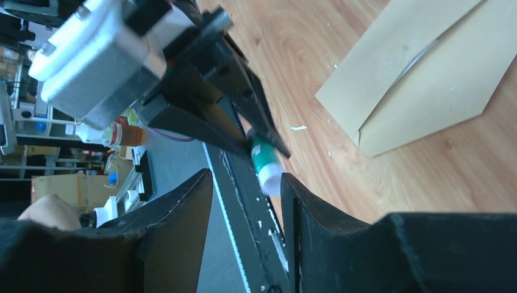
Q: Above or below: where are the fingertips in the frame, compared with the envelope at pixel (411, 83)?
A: below
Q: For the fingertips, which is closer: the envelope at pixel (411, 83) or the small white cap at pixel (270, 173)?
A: small white cap
